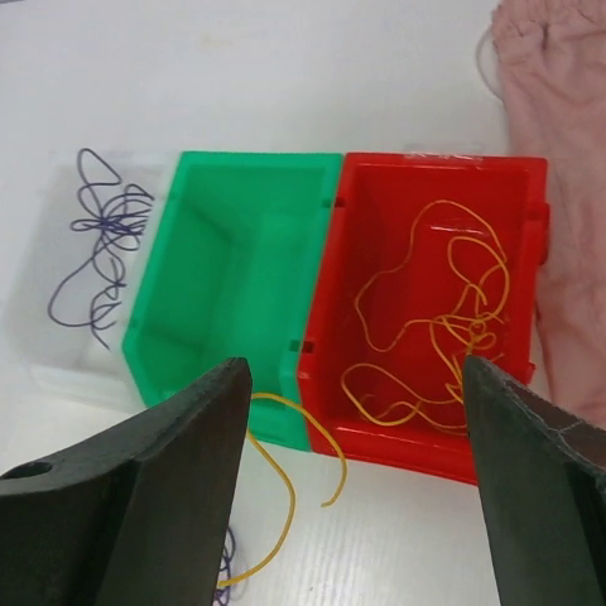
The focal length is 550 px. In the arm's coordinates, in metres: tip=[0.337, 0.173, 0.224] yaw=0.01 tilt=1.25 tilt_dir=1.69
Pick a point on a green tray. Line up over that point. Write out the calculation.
Green tray: at (229, 283)
Spot straight below the gripper: (445, 435)
Error right in the picture ≈ -0.169 m
Error up in the picture ≈ 0.125 m
Picture right, in the arm's axes = (cos(yaw), sin(yaw)) = (cos(0.01), sin(0.01)) = (1.000, 0.010)
Picture up, in the arm's axes = (-sin(yaw), cos(yaw)) = (-0.010, 1.000)
Move = error right × picture right + error up × picture up = -0.169 × (1.000, 0.010) + 0.125 × (-0.010, 1.000) = (-0.170, 0.123) m
Target = tip + move = (0.337, 0.173) + (-0.170, 0.123) = (0.167, 0.296) m
Length of the move = √((-0.170)² + 0.123²) = 0.210 m
Lined up before moving (within 0.02 m)? 0.210 ≥ 0.02, so no
